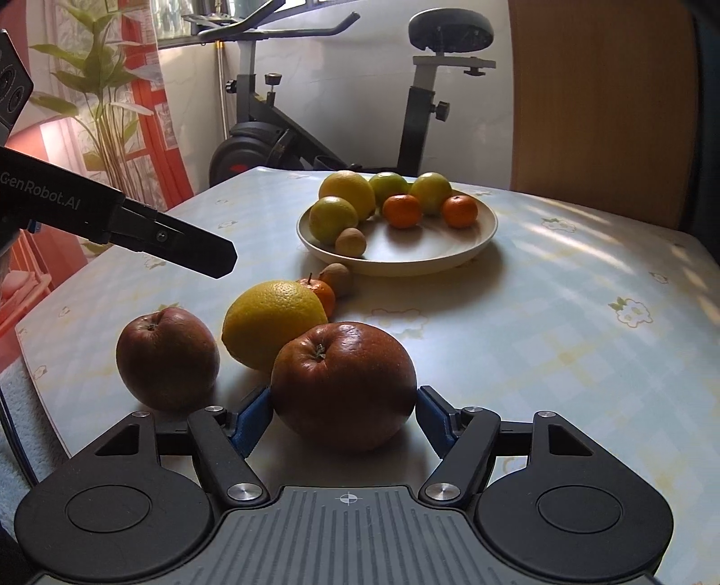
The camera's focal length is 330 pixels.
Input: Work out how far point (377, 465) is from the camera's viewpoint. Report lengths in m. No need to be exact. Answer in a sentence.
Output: Seen from the camera, point (377, 465) lies at a depth of 0.15 metres.
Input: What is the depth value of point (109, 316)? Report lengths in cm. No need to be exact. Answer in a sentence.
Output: Seen from the camera, point (109, 316) lies at a depth of 29 centimetres.
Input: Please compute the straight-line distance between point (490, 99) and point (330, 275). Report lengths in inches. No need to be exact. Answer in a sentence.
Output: In the real scene, point (490, 99) and point (330, 275) are separated by 39 inches, point to point.
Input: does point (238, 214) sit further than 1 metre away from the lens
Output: Nope.
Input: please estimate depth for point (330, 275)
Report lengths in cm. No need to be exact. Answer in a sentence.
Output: The distance from the camera to point (330, 275) is 25 centimetres.
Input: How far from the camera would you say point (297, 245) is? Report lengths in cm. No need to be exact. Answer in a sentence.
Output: The distance between the lens and point (297, 245) is 35 centimetres.
